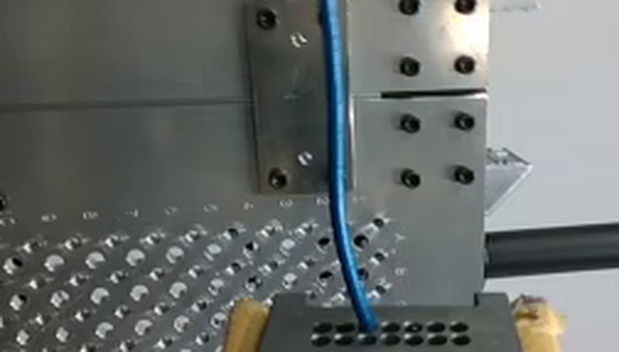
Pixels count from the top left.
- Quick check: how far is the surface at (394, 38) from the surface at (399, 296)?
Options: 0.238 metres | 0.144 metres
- 0.144 metres
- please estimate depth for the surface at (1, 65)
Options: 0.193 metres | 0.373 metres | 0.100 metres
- 0.373 metres
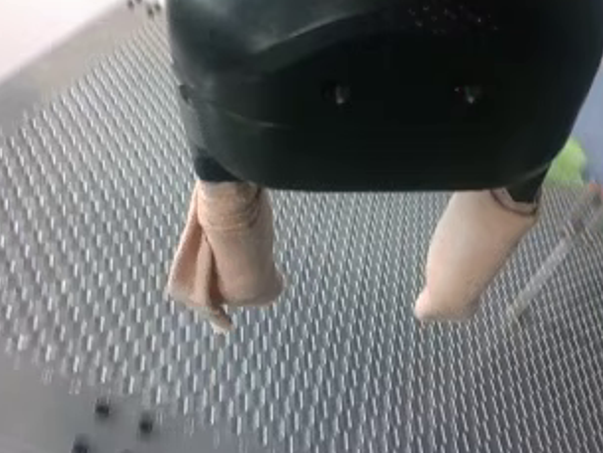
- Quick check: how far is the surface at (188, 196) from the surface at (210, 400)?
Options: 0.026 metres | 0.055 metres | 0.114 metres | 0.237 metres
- 0.237 metres
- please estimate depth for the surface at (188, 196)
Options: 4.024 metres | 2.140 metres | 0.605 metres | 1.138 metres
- 0.605 metres
